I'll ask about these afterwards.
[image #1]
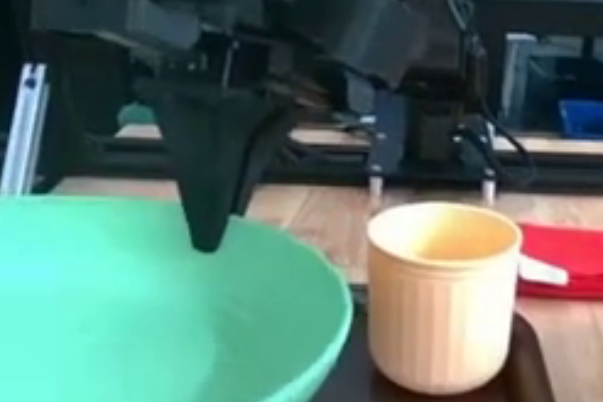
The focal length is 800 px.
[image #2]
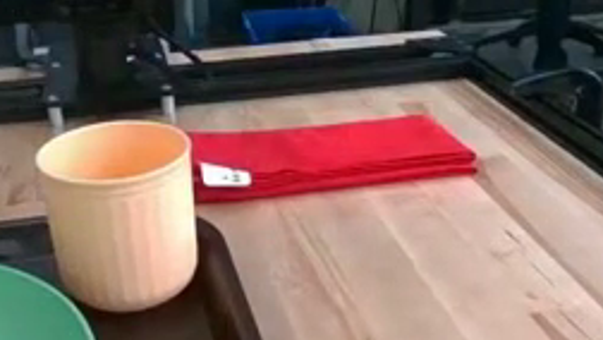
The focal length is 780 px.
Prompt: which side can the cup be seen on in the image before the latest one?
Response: Right

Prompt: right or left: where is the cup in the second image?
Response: Left

